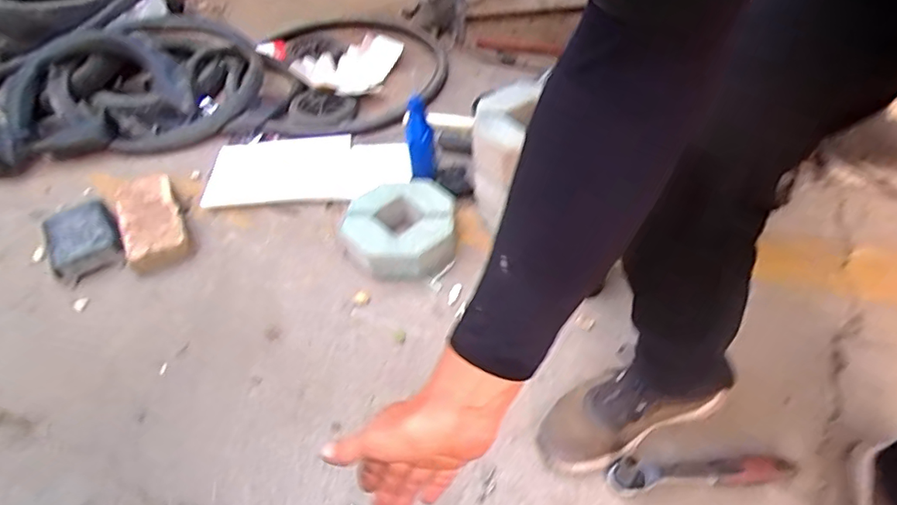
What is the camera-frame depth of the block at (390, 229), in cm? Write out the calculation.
Opposite edges: (338, 229), (455, 229)
Real size across the line of sight ≈ 21.7 cm
Apparent size = 455 - 338 = 117 px
Focal length ≈ 530 px
Distance from the camera = focal length × real size / apparent size = 530 × 21.7 / 117 = 98.3 cm
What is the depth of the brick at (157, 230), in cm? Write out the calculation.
Opposite edges: (137, 177), (164, 267)
Real size across the line of sight ≈ 18.2 cm
Apparent size = √((164 - 137)² + (267 - 177)²) = 94 px
Distance from the camera = focal length × real size / apparent size = 530 × 18.2 / 94 = 102.6 cm
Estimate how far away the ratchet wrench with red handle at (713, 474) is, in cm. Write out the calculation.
Opposite edges: (606, 476), (794, 475)
Real size across the line of sight ≈ 24.4 cm
Apparent size = √((794 - 606)² + (476 - 475)²) = 188 px
Distance from the camera = focal length × real size / apparent size = 530 × 24.4 / 188 = 68.8 cm
